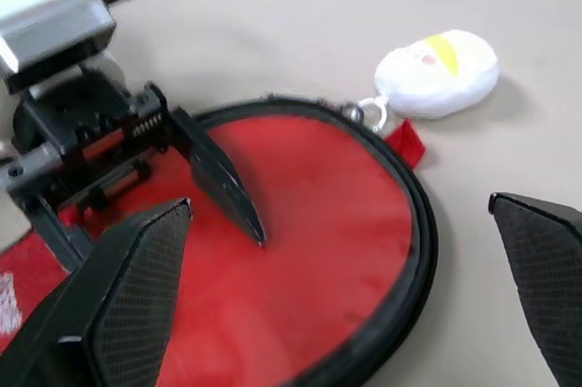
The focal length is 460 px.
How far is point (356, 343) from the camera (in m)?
0.178
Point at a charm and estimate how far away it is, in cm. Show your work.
Position in the image: (436, 74)
Edges: (384, 95), (496, 56)
Span in the image = sqrt((496 - 384)^2 + (95 - 56)^2) = 119 px
Actual span ≈ 6.5 cm
Depth = focal length * actual span / span in the image = 460 * 6.5 / 119 = 25.1 cm
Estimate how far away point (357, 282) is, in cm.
19.4
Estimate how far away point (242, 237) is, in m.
0.213
